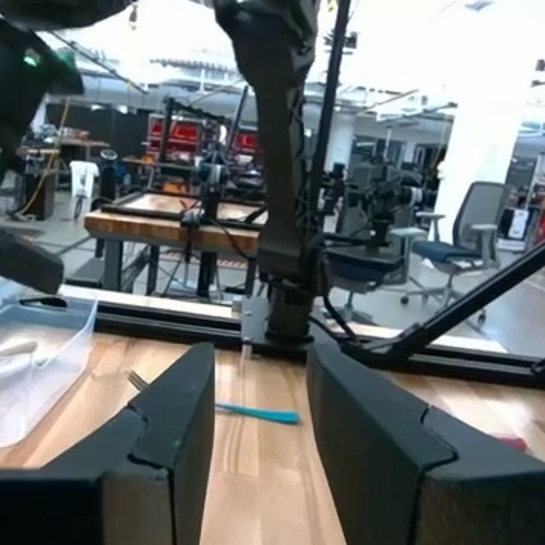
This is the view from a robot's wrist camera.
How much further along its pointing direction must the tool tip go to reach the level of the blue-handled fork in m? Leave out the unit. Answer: 0.316
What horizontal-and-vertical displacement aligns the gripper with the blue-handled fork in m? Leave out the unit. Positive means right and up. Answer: (0.051, -0.237)
